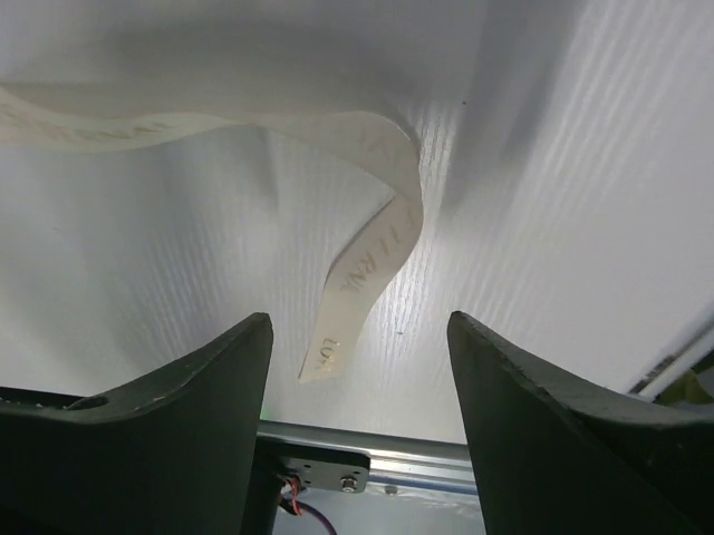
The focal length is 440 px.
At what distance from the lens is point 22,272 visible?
0.23 metres

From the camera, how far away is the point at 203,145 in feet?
0.54

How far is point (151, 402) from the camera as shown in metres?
0.07

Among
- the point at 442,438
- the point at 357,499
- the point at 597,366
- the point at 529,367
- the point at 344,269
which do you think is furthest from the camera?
the point at 357,499

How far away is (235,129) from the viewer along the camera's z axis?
15.8cm

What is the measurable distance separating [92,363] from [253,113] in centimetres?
23.3

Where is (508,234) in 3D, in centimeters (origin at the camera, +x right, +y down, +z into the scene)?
(6.2, -1.2, 18.3)

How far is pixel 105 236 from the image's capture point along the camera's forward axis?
0.670 ft

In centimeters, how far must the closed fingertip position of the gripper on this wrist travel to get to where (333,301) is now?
7.5

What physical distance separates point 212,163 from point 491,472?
0.14 m

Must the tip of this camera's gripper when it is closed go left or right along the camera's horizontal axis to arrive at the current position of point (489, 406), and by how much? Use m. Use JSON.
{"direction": "right", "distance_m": 0.031}

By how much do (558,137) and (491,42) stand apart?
0.04 m

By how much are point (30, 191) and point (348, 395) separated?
0.20 meters

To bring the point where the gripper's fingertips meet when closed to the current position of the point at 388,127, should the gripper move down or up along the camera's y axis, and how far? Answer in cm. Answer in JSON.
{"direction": "up", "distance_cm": 6.3}

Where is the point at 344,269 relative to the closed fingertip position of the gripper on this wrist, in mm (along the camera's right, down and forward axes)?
(-7, -14, 56)

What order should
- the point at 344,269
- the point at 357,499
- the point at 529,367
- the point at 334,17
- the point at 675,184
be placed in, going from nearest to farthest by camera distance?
the point at 529,367 < the point at 334,17 < the point at 675,184 < the point at 344,269 < the point at 357,499

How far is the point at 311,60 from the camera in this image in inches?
5.44

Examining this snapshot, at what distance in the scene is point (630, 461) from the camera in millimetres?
50

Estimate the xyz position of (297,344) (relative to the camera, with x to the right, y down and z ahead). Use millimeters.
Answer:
(-37, 48, 251)

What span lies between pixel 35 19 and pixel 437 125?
13.2cm

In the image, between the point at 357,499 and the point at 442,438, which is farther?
the point at 357,499

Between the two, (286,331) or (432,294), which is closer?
(432,294)

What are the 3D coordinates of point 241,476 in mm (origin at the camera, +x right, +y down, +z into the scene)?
(-31, 55, 110)

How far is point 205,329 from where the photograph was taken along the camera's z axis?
0.25 m

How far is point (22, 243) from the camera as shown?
8.29 inches

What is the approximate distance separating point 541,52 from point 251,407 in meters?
0.14

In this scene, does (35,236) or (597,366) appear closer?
(35,236)
